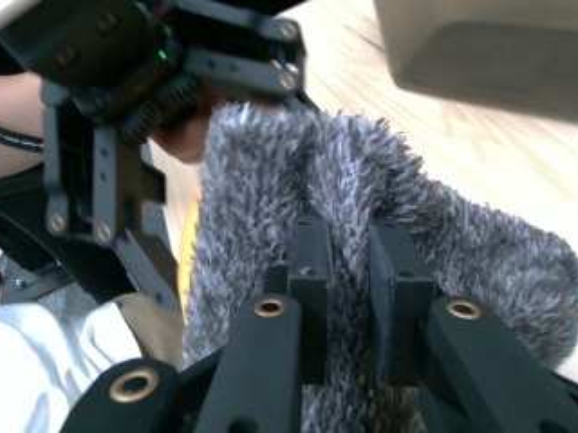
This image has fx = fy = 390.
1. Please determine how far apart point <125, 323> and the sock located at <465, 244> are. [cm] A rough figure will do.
35 cm
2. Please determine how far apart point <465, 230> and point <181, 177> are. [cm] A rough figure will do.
30 cm
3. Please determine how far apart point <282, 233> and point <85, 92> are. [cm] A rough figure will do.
12 cm
